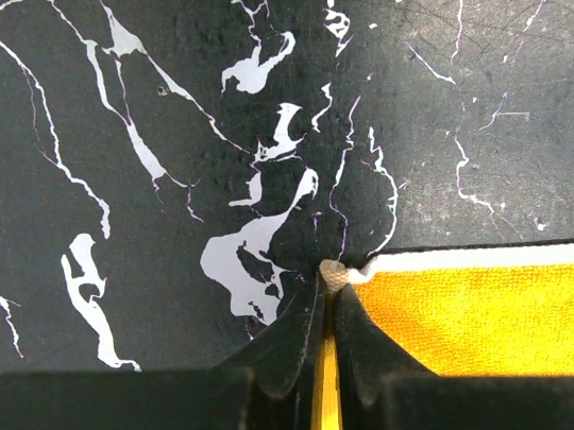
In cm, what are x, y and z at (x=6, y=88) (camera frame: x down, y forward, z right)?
(-3.4, 13.4, -7.6)

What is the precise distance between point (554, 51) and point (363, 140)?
2.20 inches

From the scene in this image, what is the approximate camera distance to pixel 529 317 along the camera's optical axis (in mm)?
143

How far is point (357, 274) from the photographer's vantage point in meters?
0.144

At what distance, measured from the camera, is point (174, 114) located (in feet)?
0.434

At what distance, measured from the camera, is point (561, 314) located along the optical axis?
141mm

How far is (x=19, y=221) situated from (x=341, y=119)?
103 mm

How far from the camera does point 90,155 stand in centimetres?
13.9

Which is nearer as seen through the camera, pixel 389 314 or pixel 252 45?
pixel 252 45

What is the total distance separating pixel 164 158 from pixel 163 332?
62mm

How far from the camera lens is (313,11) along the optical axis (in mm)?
119

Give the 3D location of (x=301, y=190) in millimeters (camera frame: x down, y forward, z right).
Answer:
(-7, 137, 5)

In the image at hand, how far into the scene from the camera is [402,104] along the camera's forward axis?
4.92 inches

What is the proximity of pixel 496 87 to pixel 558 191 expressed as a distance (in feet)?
0.123

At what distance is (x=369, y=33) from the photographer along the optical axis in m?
0.119

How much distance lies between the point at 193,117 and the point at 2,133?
0.055 metres

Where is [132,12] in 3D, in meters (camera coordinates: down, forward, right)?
(-0.052, 0.124, -0.039)

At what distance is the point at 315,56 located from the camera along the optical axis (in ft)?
0.403

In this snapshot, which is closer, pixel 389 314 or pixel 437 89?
pixel 437 89

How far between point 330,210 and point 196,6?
0.065 meters
